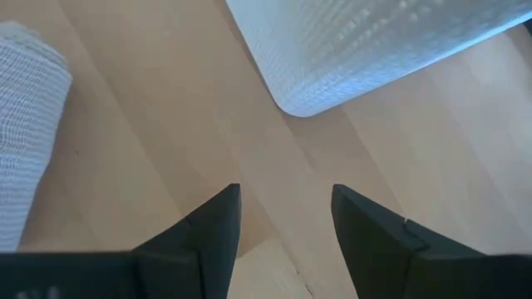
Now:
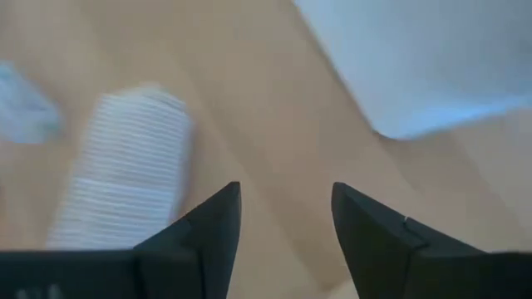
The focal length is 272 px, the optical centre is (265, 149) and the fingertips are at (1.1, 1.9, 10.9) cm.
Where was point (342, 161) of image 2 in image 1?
[244, 134]
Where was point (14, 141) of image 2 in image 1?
out of view
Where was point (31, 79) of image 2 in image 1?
out of view
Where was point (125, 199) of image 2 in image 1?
out of view
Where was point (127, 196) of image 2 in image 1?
out of view
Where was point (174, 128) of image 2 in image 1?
[48, 83]
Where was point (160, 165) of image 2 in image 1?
[26, 126]
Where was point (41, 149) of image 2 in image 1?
out of view
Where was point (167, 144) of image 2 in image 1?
[36, 100]
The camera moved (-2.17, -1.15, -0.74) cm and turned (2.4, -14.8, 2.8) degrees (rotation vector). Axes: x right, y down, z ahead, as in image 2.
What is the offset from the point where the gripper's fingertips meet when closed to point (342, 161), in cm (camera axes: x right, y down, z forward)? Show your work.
In image 1: (244, 134)
Lens distortion: small
Corrected for the turn = (244, 134) rotated by (-2.4, 14.8, -2.8) degrees = (314, 145)
Parallax in x = 314 − 342 = -28 px
Pixels from centre = 314 − 265 = 49 px
Depth = (focal length × move right − pixels from centre × move ahead) / parallax = (272 × (-2.17) − 49 × (-0.74)) / (-28) = (-590.24 − (-36.26)) / (-28) = -553.98 / (-28) = 19.8 cm
Right of the camera = (x − centre x) × depth / focal length = (342 − 265) × 19.8 / 272 = 5.6 cm
Down from the camera = (y − centre y) × depth / focal length = (161 − 149) × 19.8 / 272 = 0.9 cm
From the fingertips = (right, down, depth) − fingertips = (5.6, 0.9, 19.8) − (1.1, 1.9, 10.9) = (4.5, -1.0, 8.9) cm
Between the fingers? no
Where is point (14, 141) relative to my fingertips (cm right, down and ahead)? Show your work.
In image 1: out of view, so can't triangulate
Depth ≈ 19.5 cm
Right of the camera ≈ -18.3 cm
Down from the camera ≈ -0.6 cm
From the fingertips = (right, down, depth) − fingertips = (-18.3, -0.6, 19.5) − (1.1, 1.9, 10.9) = (-19.4, -2.5, 8.6) cm
Between the fingers? no
